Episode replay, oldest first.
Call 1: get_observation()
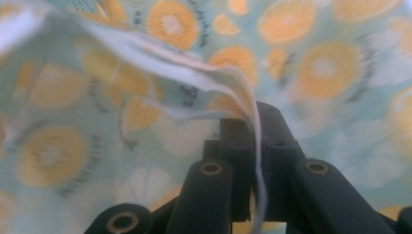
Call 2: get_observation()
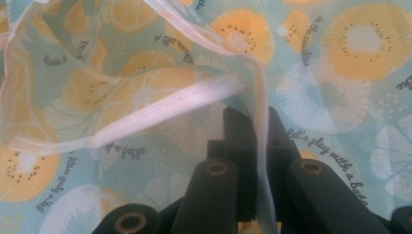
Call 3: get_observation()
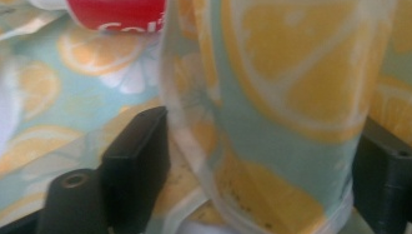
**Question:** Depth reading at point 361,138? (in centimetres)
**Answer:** 7.5

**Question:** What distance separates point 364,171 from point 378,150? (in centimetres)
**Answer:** 0.9

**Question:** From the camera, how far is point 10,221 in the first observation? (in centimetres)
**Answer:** 12.8

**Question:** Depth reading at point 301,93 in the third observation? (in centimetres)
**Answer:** 6.5

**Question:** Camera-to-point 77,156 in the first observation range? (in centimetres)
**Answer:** 13.9

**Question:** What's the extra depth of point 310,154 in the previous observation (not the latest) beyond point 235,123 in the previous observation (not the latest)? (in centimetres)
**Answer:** 3.6

